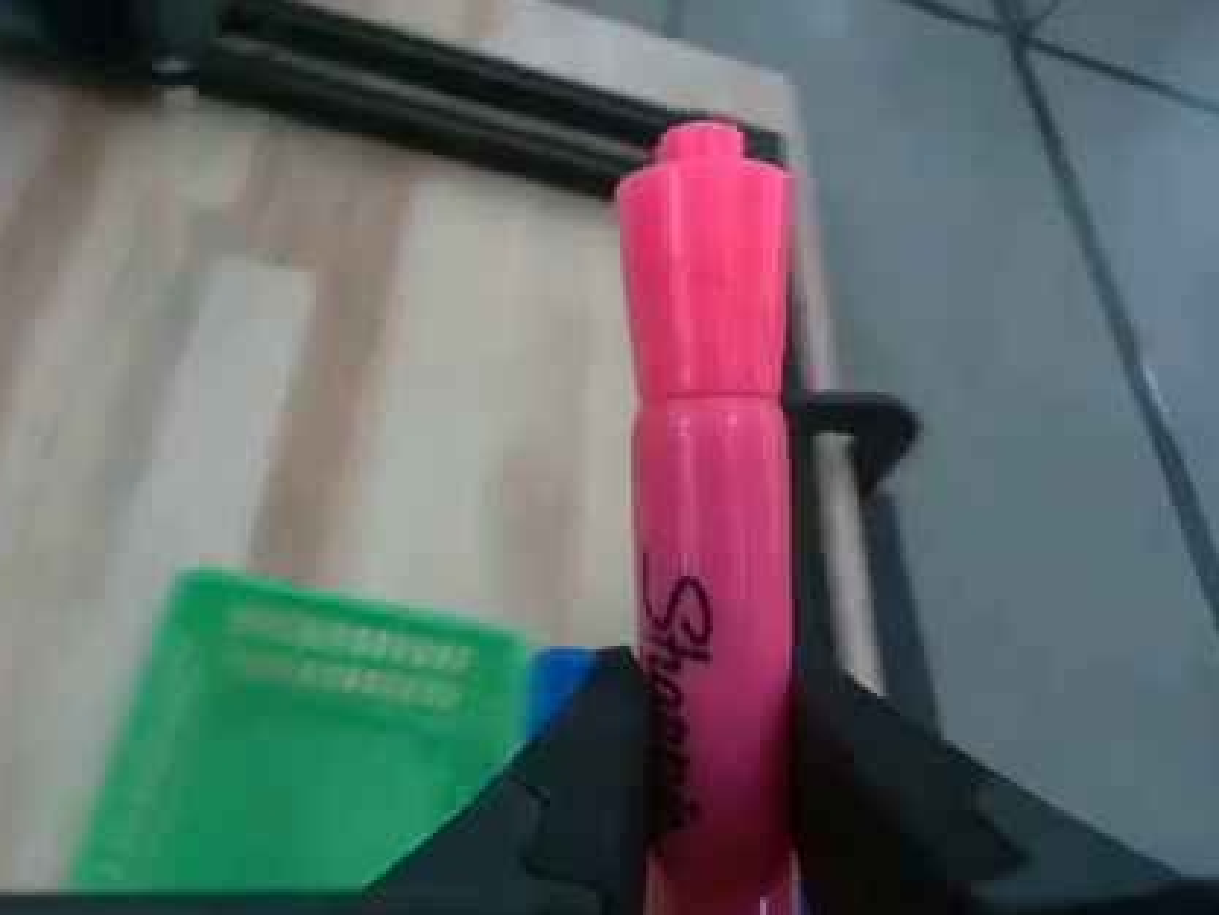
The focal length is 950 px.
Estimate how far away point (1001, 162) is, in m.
2.263
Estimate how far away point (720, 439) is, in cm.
9.4
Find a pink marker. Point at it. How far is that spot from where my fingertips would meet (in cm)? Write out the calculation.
Where the fingertips would meet: pixel (716, 682), depth ≈ 10.9 cm
Pink marker: pixel (708, 200), depth ≈ 9.4 cm
Forward = object depth - fingertip depth = 9.4 - 10.9 = -1.5 cm
Right of the fingertips ≈ -0.2 cm
Down from the fingertips ≈ -5.0 cm
Total distance = √(forward² + right² + down²) = √((-1.5)² + (-0.2)² + (-5.0)²) = 5.2 cm
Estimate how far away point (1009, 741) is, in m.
1.435
